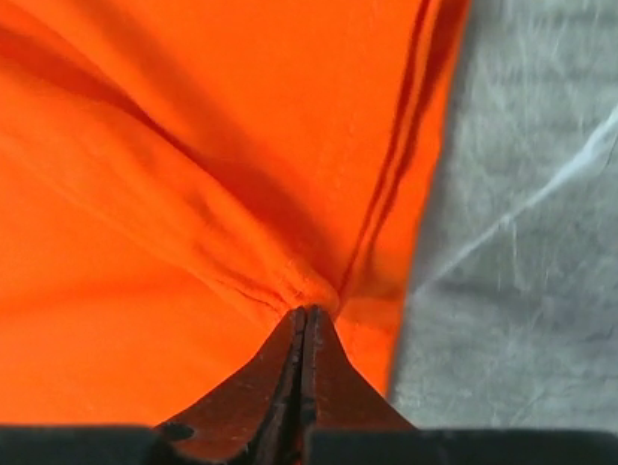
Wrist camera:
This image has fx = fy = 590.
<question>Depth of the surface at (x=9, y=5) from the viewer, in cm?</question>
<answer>19.1 cm</answer>
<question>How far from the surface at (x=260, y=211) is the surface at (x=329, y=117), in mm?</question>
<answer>37 mm</answer>
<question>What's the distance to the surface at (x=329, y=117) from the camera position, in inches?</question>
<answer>6.6 in</answer>
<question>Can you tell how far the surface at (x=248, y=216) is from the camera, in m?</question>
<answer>0.181 m</answer>
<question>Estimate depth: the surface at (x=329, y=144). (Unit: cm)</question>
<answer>16.9 cm</answer>
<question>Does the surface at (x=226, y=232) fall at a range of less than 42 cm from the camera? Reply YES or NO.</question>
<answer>YES</answer>
